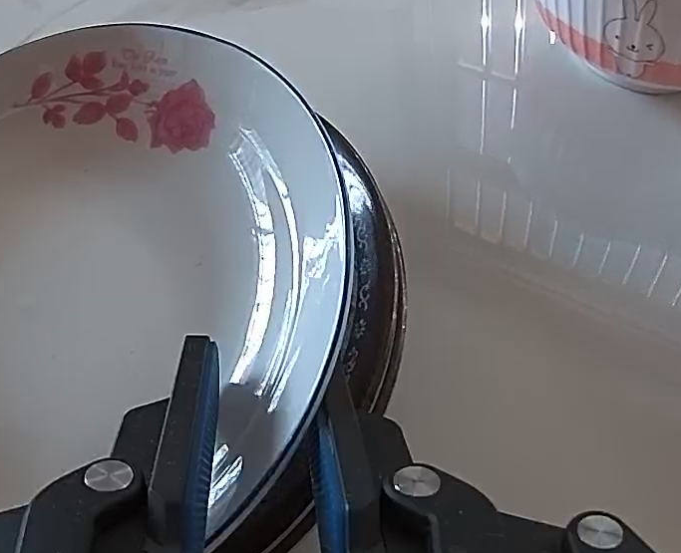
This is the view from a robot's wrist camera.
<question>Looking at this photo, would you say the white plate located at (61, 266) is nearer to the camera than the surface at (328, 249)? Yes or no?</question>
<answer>no</answer>
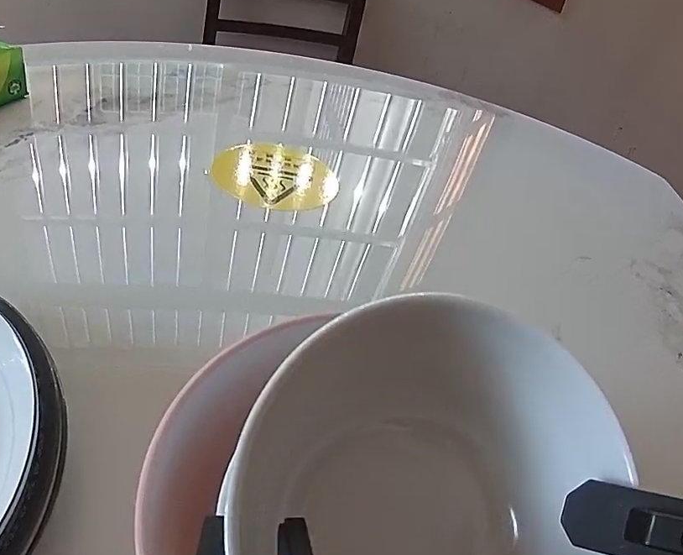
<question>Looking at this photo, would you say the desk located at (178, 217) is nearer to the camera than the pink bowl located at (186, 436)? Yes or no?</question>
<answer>no</answer>
